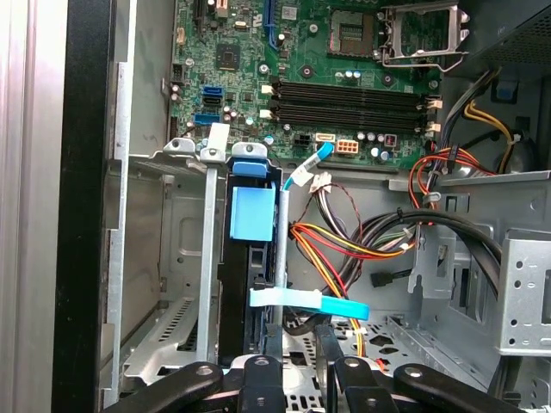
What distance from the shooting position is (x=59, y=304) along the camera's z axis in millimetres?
150

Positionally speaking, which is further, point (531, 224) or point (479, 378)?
point (479, 378)

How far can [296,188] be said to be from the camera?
324mm

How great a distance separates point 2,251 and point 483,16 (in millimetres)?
470

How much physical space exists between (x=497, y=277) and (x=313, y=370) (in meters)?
0.132

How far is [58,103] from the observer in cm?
31.7

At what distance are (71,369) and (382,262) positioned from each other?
270 millimetres

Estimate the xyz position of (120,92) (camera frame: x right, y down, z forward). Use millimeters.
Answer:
(-71, -55, 155)

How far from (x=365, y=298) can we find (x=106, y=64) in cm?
29.2

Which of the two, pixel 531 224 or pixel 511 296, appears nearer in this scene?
pixel 511 296

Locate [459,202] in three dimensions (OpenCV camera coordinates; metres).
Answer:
(0.167, -0.008, 0.307)

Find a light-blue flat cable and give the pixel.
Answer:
(310, 301)

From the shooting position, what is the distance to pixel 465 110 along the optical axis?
296mm

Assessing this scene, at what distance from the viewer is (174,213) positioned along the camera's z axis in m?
0.321

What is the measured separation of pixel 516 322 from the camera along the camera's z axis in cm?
17.5

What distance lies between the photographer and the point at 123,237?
15.9cm

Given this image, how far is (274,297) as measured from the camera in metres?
0.164

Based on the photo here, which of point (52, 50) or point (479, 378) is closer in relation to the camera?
point (479, 378)
